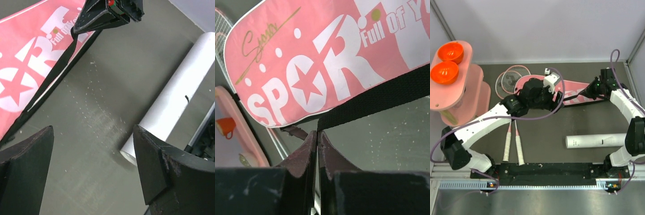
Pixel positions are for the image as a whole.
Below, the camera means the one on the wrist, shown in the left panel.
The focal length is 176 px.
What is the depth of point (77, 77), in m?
0.416
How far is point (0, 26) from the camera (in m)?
0.393
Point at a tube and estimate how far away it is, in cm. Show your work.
Pixel: (179, 94)
Edge pixels: (172, 75), (195, 90)
Size in pixels = √((195 − 172)² + (90 − 75)²) = 27 px
Real size ≈ 6.3 cm
Depth = focal length × real size / size in pixels = 176 × 6.3 / 27 = 41.1 cm
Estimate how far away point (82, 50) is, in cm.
42.3
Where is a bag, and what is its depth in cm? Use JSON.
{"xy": [0, 76], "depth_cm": 36.5}
